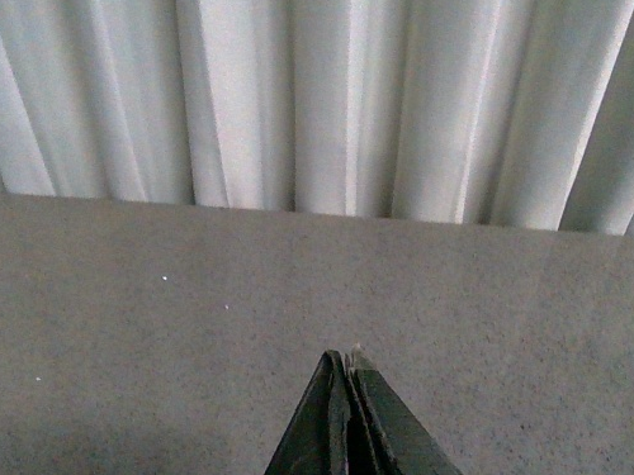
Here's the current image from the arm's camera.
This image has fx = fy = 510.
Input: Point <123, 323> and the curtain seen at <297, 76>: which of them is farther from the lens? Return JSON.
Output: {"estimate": "curtain seen at <297, 76>"}
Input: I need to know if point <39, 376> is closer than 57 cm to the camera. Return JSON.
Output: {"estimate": true}
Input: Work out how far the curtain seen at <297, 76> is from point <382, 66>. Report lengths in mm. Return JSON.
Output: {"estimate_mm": 97}
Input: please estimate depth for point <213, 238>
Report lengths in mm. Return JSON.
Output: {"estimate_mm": 626}
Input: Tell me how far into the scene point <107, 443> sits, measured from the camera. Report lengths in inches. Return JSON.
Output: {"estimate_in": 14.1}
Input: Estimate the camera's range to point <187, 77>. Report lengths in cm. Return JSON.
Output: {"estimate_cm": 57.3}
